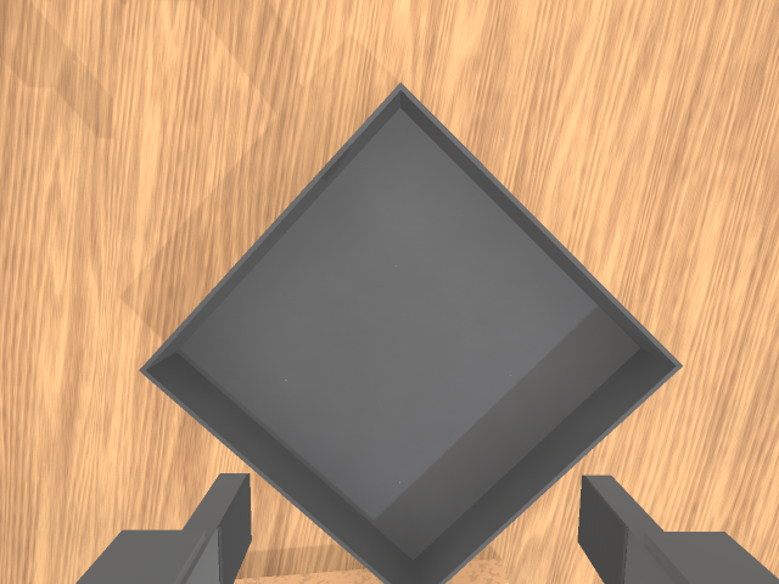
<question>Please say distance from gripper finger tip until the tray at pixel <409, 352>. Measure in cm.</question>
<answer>The distance from the fingertips to the tray is 14.3 cm.</answer>
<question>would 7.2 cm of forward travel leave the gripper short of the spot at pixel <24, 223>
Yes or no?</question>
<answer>yes</answer>
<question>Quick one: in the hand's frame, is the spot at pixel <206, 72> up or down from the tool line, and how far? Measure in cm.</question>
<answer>Looking through the wrist camera, the vertical separation between the gripper's forward line and the spot at pixel <206, 72> is 15.9 cm up.</answer>
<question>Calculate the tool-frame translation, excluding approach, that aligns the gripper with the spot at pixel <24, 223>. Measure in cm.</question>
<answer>The lateral and vertical move bringing the gripper in line with the spot at pixel <24, 223> is 20.9 cm left and 8.0 cm up.</answer>
